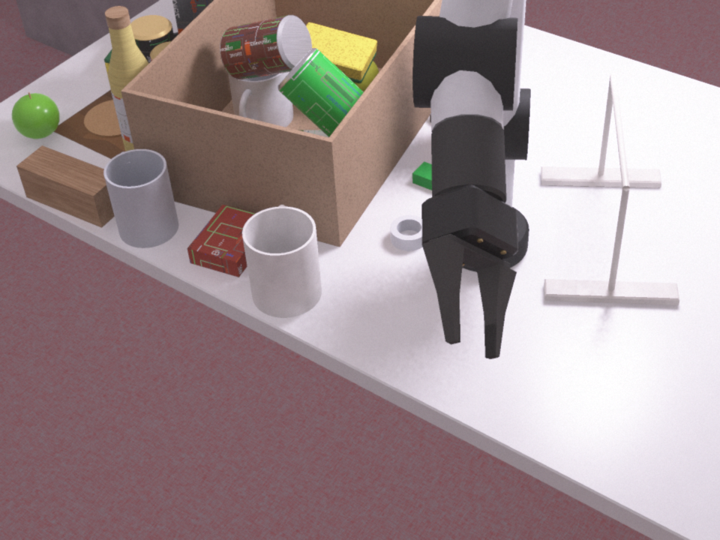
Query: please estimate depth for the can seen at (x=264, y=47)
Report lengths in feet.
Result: 5.0 feet
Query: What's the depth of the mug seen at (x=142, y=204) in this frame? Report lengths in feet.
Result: 4.7 feet
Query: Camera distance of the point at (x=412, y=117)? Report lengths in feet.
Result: 5.3 feet
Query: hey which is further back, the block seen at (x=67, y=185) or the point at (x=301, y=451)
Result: the point at (x=301, y=451)
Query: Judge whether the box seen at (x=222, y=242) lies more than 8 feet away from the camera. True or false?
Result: false
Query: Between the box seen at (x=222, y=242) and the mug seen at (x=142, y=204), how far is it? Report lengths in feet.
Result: 0.4 feet
